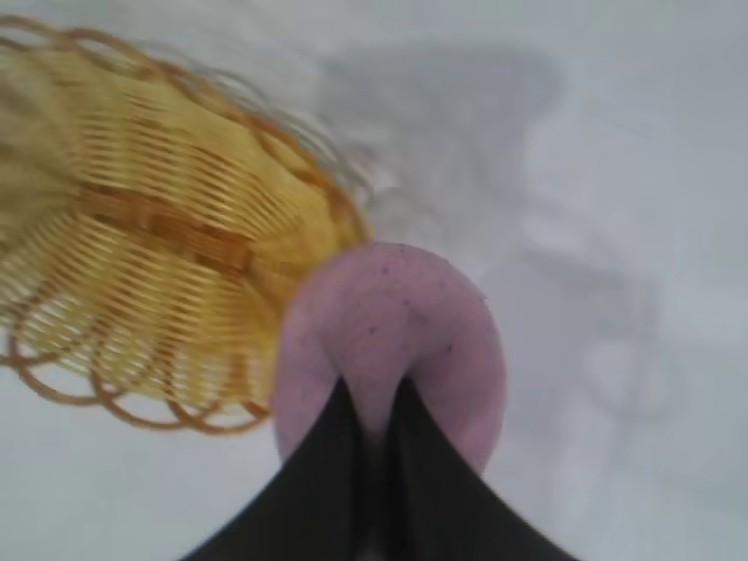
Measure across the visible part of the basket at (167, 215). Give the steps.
Real size ~ 16.3 cm
Edge pixels: (58, 401), (205, 79)
Size in pixels = sqrt((205 - 58)**2 + (401 - 79)**2) = 354 px
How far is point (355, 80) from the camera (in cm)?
24.7
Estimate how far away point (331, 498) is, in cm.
7.9
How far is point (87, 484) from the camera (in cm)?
28.8
